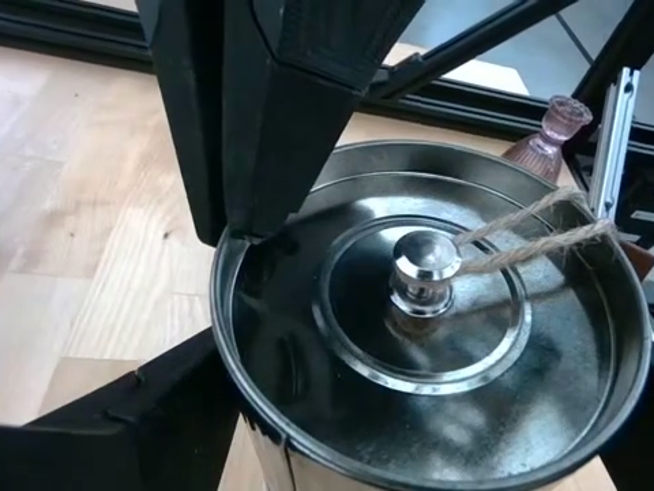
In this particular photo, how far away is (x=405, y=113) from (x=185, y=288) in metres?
0.30

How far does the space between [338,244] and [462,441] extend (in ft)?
0.17

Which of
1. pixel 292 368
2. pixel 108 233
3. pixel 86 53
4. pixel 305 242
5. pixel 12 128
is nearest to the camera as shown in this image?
pixel 292 368

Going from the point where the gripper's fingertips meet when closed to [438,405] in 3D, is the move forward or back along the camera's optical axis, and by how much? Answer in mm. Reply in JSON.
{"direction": "back", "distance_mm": 26}

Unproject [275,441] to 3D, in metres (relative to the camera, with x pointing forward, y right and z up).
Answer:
(0.070, -0.008, -0.031)

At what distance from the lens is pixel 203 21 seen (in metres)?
0.07

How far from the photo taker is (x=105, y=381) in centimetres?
24.4

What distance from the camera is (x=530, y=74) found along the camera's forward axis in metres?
2.51

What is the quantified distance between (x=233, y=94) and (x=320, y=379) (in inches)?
2.11

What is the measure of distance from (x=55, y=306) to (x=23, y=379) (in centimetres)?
4.5

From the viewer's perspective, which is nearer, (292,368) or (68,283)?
(292,368)

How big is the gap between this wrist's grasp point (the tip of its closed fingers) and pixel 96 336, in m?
0.21

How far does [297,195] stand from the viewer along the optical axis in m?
0.08

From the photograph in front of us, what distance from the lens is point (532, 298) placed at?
0.321ft

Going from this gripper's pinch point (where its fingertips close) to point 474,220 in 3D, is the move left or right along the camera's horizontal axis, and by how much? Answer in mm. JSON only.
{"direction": "right", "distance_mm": 22}

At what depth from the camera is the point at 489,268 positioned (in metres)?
0.10

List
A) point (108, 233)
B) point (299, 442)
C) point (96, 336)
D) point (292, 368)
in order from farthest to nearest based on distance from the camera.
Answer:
point (108, 233) → point (96, 336) → point (292, 368) → point (299, 442)

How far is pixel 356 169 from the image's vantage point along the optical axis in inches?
4.77

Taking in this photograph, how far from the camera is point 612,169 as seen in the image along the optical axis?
0.43m

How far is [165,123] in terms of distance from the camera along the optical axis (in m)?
0.39

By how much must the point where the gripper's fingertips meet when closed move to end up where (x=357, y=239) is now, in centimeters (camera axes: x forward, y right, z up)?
(0.1, -1.0, 2.2)

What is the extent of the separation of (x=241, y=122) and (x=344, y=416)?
55 millimetres

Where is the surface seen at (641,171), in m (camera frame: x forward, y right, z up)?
(0.508, 0.383, 0.091)

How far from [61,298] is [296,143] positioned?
251 mm

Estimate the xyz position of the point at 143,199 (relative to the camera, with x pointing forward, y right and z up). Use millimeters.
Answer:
(330, -132, 33)

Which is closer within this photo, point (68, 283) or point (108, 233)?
point (68, 283)

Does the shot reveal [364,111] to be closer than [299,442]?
No
